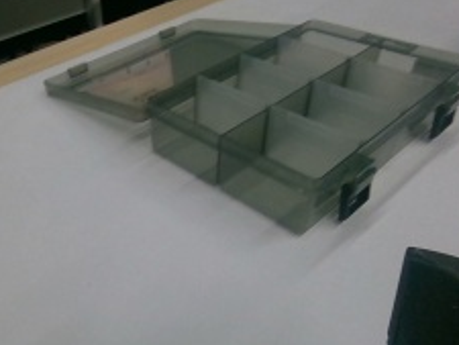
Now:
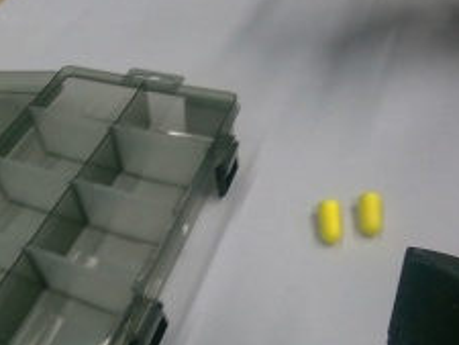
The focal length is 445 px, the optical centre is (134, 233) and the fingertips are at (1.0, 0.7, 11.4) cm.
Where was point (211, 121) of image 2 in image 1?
[439, 75]
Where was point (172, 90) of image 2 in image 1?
[406, 51]
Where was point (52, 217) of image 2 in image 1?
[293, 96]
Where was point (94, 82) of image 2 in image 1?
[332, 36]
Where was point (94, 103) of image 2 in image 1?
[331, 46]
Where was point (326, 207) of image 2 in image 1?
out of view
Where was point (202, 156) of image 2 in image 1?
[431, 88]
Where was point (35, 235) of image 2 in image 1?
[280, 102]
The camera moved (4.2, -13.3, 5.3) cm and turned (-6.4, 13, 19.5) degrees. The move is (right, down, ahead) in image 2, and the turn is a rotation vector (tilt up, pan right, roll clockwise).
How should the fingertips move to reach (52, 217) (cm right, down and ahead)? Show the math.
In image 1: (293, 96)
Lens distortion: small
Without the rotation = (293, 96) rotated by (6.4, -13, -19.5) degrees = (130, 18)
Disparity in y = 18 - 217 = -199 px
Pixels from centre = 18 - 233 = -215 px
Depth = (focal length · move down - pixels from centre · move ahead) / disparity = (445 · (-13.3) - (-215) · 5.3) / (-199) = (-5918.5 - (-1139.5)) / (-199) = -4779 / (-199) = 24.0 cm
Right of the camera = (x - centre x) · depth / focal length = (52 - 134) · 24.0 / 445 = -4.4 cm
Down from the camera = (y - centre y) · depth / focal length = (217 - 233) · 24.0 / 445 = -0.9 cm
From the fingertips = (right, down, depth) - fingertips = (-4.4, -0.9, 24.0) - (1.0, 0.7, 11.4) = (-5.4, -1.6, 12.6) cm
Between the fingers? no
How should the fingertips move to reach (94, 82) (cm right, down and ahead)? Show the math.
In image 1: (332, 36)
Lens distortion: small
Without the rotation = (332, 36) rotated by (6.4, -13, -19.5) degrees = (147, -53)
Disparity in y = -53 - 82 = -135 px
Pixels from centre = -53 - 233 = -286 px
Depth = (focal length · move down - pixels from centre · move ahead) / disparity = (445 · (-13.3) - (-286) · 5.3) / (-135) = (-5918.5 - (-1515.8)) / (-135) = -4402.7 / (-135) = 32.6 cm
Right of the camera = (x - centre x) · depth / focal length = (94 - 134) · 32.6 / 445 = -2.9 cm
Down from the camera = (y - centre y) · depth / focal length = (82 - 233) · 32.6 / 445 = -11.1 cm
From the fingertips = (right, down, depth) - fingertips = (-2.9, -11.1, 32.6) - (1.0, 0.7, 11.4) = (-3.9, -11.8, 21.2) cm
Between the fingers? no
